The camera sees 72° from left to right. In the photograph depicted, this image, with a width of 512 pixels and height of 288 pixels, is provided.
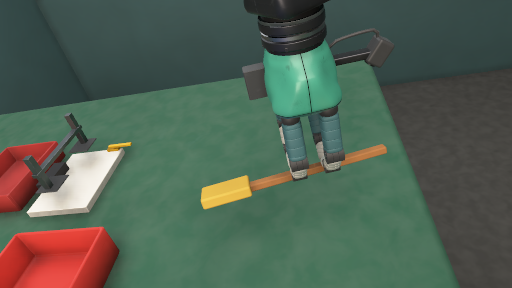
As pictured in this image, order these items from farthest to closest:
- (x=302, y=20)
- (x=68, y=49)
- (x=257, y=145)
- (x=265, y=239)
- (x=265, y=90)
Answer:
(x=68, y=49), (x=257, y=145), (x=265, y=239), (x=265, y=90), (x=302, y=20)

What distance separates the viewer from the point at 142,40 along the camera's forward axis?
84.21 inches

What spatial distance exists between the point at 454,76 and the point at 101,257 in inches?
86.08

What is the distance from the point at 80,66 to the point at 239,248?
217.4cm

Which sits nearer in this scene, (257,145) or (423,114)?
(257,145)

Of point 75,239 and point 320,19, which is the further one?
point 75,239

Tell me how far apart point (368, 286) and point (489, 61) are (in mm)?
2097

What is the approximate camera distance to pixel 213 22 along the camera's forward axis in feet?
6.678

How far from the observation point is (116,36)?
2138mm

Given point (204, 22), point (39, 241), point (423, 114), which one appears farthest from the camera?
point (204, 22)

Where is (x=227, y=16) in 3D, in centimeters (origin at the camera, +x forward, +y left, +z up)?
(200.8, 16.1, 72.1)

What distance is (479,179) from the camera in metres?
1.452

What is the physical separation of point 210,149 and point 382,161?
343 mm

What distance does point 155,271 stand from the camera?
0.526 m

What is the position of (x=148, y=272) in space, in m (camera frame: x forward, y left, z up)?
(0.527, 0.159, -0.191)

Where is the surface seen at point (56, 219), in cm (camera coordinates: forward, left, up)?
(67.0, 37.6, -14.2)

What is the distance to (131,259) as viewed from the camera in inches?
21.79

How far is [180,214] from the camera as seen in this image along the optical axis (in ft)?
2.004

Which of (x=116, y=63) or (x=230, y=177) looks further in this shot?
(x=116, y=63)

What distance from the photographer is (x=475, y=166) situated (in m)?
1.512

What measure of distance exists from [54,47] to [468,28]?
2.392 meters

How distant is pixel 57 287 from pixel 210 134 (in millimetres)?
404

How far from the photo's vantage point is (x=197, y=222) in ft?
1.927
